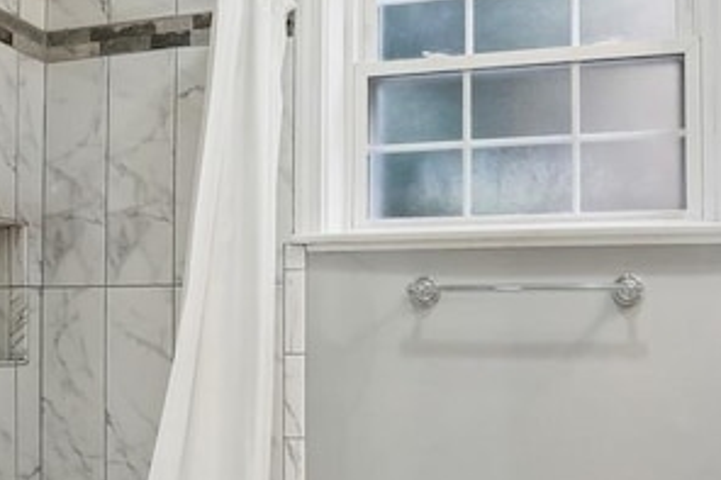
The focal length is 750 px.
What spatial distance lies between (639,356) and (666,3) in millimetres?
879

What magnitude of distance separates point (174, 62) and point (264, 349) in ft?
2.69

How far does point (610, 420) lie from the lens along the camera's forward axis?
1618 mm

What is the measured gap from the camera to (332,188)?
1923mm

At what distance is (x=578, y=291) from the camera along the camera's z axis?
1670 mm

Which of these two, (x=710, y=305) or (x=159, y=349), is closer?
(x=710, y=305)

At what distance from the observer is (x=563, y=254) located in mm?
1694

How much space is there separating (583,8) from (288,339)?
111 cm

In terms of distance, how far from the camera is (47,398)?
6.69 ft

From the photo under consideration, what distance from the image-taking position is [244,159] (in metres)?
1.76

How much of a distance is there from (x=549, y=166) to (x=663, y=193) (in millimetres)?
286

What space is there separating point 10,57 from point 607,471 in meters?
1.80

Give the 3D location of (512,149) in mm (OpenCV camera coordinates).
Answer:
(390, -222, 1921)

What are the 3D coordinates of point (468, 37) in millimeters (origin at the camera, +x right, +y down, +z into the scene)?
(288, -510, 2013)

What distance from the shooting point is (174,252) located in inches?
77.8

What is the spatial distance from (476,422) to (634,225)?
577 millimetres

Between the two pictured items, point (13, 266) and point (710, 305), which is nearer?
point (710, 305)

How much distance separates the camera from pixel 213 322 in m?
1.63

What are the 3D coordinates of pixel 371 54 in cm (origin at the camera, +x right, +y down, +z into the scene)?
(4, -48, 209)

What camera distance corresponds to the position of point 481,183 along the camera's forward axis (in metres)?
1.94

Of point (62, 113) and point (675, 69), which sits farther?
point (62, 113)
